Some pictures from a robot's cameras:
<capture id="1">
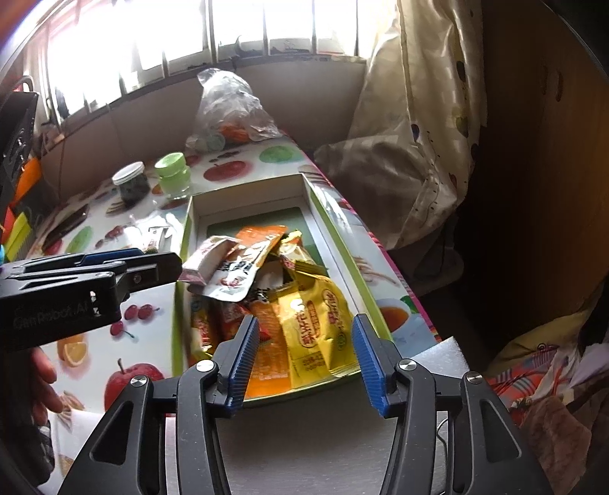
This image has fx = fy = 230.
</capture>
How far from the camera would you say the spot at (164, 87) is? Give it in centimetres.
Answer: 41.8
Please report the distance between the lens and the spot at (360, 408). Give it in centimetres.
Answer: 13.2
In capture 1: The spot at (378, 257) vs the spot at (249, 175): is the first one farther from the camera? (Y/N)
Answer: N
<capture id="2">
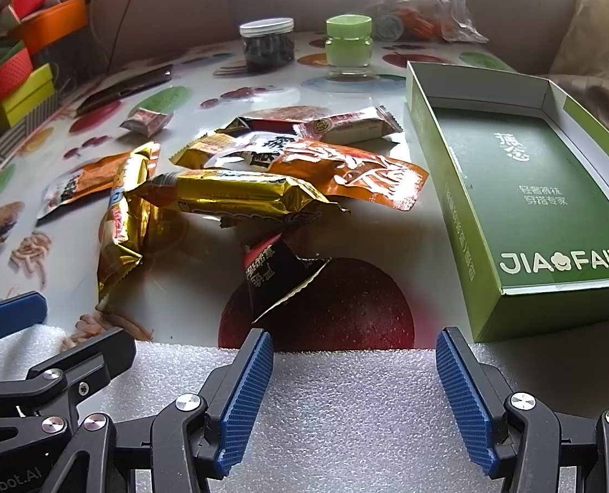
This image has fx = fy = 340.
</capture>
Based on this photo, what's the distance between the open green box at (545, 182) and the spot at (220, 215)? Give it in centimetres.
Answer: 20.2
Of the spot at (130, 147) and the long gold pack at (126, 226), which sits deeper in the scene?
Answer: spot at (130, 147)
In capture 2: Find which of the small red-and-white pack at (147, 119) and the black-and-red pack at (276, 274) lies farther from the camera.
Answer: small red-and-white pack
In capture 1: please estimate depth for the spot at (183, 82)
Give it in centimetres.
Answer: 42.9
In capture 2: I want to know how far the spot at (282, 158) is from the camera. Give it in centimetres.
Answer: 17.4
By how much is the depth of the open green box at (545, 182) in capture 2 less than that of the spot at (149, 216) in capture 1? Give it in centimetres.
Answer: 13.2
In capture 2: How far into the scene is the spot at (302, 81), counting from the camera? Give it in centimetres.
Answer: 33.7
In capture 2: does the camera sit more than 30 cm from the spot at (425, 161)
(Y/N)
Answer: N
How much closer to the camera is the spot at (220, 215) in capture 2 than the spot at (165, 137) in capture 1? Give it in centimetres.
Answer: 34.2
